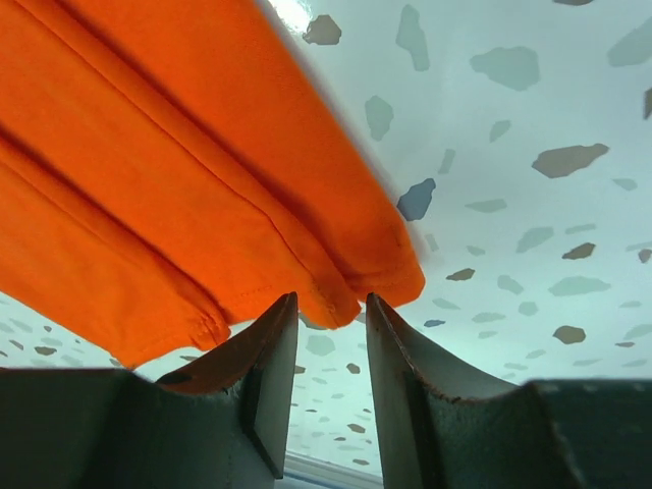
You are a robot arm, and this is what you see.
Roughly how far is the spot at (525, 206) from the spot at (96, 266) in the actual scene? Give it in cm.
20.1 centimetres
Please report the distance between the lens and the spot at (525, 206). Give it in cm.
15.3 centimetres
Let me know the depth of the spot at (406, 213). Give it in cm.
16.2 centimetres
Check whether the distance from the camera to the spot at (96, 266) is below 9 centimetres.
No
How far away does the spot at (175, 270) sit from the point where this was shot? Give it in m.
0.201 metres
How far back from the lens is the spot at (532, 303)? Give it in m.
0.194 metres
